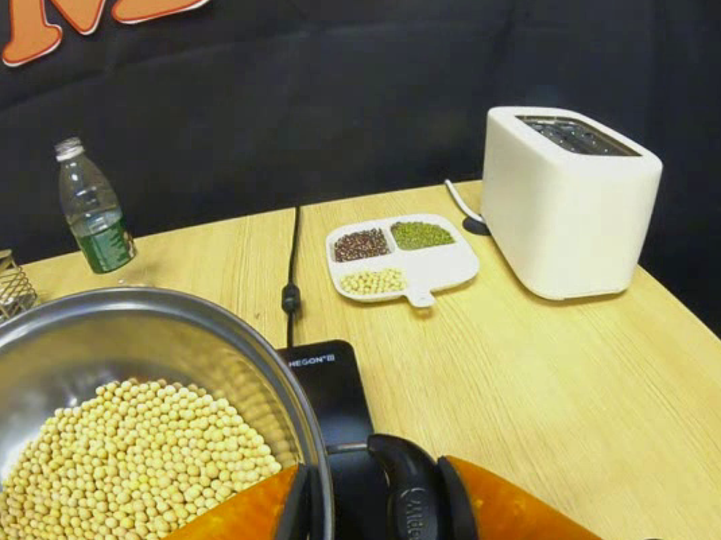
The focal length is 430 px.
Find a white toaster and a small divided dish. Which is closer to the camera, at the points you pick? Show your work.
White toaster: at (570, 175), depth ≈ 31.6 cm
Small divided dish: at (438, 265), depth ≈ 46.5 cm
Depths: 31.6 < 46.5
Answer: white toaster
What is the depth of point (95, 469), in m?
0.19
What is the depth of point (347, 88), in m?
0.62
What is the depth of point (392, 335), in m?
0.40
